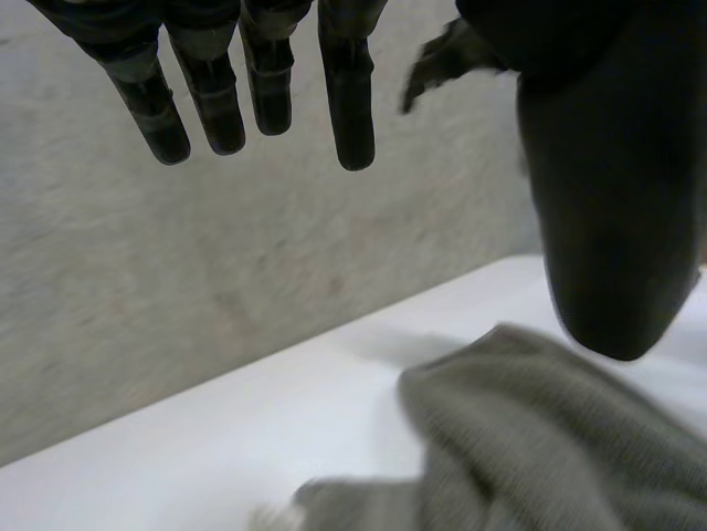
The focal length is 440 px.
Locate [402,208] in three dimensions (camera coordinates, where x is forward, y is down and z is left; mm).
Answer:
(813, -113, -90)

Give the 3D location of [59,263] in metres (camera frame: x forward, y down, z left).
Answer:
(0.548, -0.007, 0.377)

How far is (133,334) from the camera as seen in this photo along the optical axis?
1.960 feet

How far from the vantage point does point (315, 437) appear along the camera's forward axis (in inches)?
18.83

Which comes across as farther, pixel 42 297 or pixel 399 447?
pixel 42 297

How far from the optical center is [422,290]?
0.849 meters

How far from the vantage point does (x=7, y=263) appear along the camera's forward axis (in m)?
0.522

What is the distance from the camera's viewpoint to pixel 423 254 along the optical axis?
846 millimetres

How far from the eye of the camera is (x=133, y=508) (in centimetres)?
41.1

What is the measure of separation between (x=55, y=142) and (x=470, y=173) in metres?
0.708

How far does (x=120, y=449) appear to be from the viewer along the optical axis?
1.696 ft

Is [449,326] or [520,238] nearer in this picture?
[449,326]

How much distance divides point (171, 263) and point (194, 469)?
0.288m

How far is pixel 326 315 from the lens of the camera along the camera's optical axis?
2.452ft

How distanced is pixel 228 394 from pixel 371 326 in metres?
0.256

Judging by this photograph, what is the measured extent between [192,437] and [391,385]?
250 millimetres

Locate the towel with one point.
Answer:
(530,444)
